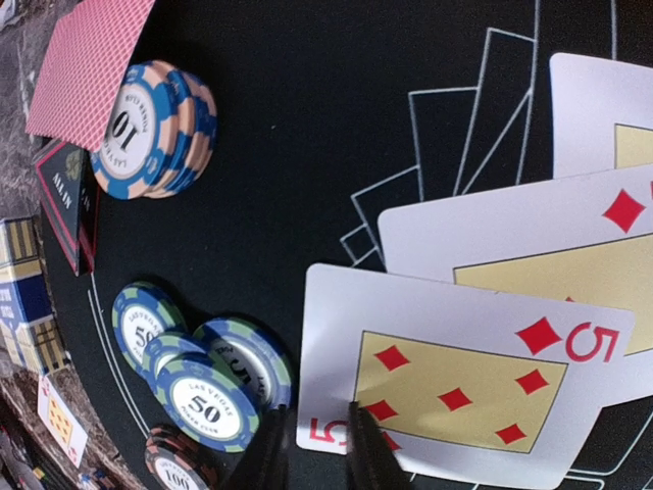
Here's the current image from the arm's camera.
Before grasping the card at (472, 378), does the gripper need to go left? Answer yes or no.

no

